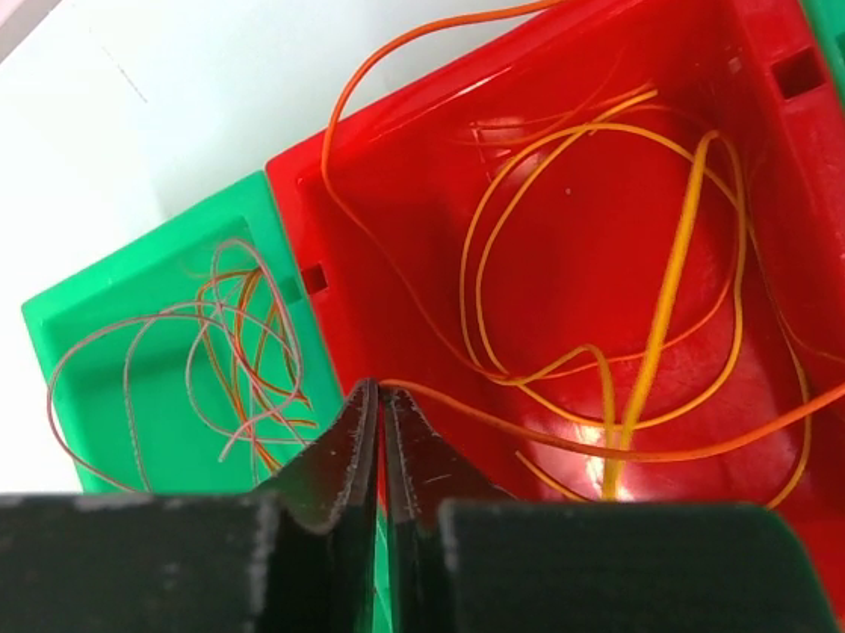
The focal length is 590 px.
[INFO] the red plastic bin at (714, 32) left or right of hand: right
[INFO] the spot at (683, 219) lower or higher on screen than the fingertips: higher
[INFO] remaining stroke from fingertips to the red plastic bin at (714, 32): 4 cm
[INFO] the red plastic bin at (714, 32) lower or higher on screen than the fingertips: higher
